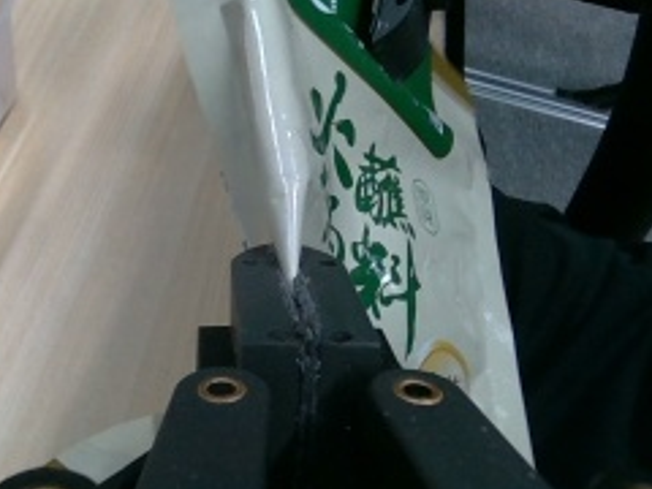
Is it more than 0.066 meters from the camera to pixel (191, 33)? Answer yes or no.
yes
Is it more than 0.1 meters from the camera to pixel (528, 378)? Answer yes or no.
yes
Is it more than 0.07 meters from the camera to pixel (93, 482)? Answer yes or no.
no
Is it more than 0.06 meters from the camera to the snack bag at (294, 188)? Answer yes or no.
yes
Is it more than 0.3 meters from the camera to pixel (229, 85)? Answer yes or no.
no
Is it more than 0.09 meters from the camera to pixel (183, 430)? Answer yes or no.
no
